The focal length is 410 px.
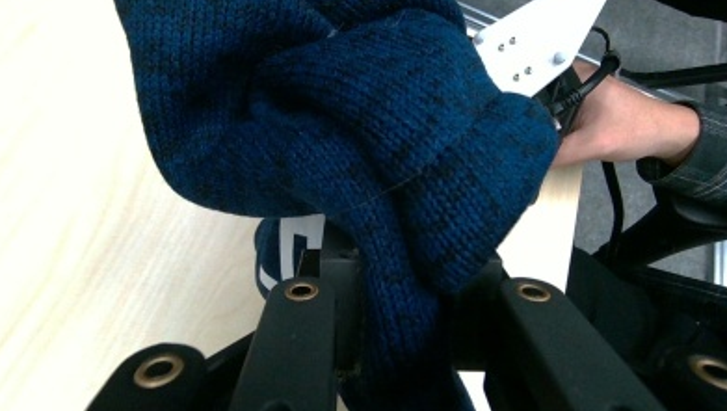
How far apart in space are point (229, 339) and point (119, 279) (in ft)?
0.28

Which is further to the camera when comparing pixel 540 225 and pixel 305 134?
pixel 540 225

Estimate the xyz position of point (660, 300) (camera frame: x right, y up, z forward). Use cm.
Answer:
(37.4, -11.9, 51.0)

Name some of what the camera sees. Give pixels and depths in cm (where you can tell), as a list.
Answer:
- blue knit (335, 101): 7.8 cm
- white label (287, 246)

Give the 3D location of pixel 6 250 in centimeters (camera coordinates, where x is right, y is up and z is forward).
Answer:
(-24.4, -3.0, 26.9)

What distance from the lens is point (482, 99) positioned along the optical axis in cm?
8.0

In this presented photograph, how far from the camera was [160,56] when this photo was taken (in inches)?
3.20

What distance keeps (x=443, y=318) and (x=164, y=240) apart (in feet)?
0.86

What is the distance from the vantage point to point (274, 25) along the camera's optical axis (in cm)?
8.4

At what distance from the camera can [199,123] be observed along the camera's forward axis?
90mm

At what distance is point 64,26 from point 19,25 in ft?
0.11

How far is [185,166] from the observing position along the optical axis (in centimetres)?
9.3

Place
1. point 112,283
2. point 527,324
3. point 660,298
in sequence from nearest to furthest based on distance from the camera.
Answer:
1. point 527,324
2. point 112,283
3. point 660,298

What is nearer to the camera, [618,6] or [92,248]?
[92,248]

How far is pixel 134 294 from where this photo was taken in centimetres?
27.4

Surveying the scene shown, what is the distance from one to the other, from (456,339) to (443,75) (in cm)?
5.2

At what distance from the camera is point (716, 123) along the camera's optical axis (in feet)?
1.05

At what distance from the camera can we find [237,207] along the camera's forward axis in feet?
0.34
